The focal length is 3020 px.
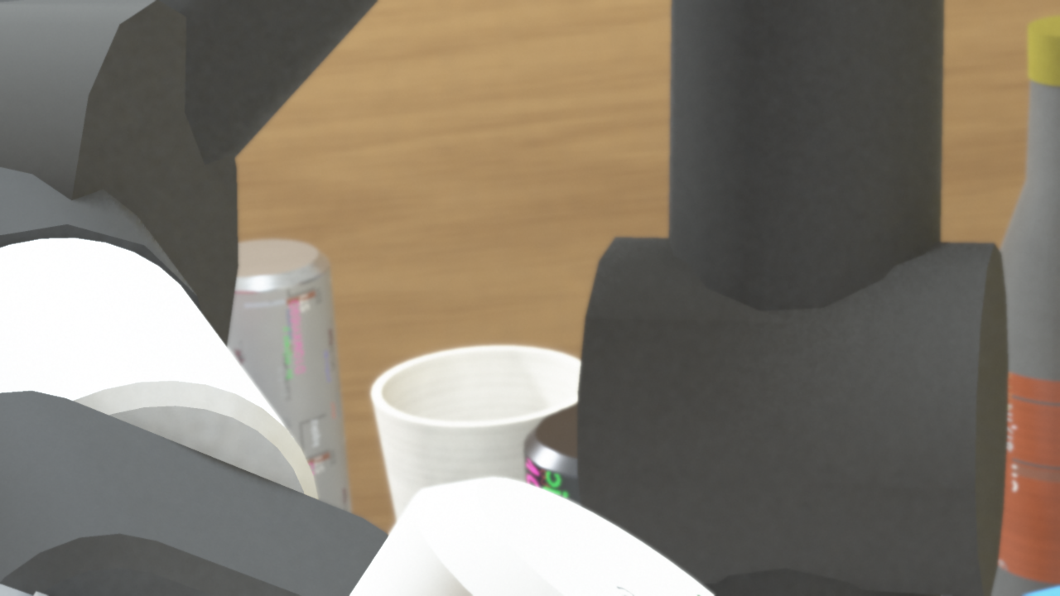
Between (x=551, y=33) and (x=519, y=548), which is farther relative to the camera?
(x=551, y=33)

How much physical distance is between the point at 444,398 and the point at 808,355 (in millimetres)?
377

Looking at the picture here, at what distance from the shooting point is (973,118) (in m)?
1.521

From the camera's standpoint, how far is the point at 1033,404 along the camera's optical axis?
1.026 meters

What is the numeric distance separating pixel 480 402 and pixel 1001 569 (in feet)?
0.645

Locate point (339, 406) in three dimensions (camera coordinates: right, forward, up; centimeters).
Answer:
(-7.3, 115.2, -4.1)

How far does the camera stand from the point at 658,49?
58.67 inches

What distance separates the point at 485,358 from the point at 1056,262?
0.213 metres

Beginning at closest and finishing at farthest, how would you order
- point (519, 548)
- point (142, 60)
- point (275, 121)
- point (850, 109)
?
point (519, 548) < point (142, 60) < point (850, 109) < point (275, 121)

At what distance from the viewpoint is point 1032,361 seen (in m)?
1.021

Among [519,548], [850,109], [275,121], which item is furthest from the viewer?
[275,121]

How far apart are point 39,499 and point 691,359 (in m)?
0.322

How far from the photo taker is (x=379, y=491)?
1548 mm

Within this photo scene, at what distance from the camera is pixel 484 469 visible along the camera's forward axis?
103.2 centimetres

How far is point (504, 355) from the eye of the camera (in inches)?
43.11

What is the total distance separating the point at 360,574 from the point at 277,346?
0.651m

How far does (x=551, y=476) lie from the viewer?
965mm

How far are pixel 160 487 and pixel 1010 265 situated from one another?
610mm

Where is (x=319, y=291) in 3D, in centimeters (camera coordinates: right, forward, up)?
(-7.9, 112.9, 0.2)

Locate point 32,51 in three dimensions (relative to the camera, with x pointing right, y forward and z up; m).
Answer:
(-0.092, 0.558, 0.046)

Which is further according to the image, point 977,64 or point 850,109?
point 977,64

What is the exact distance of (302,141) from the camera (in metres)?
1.484
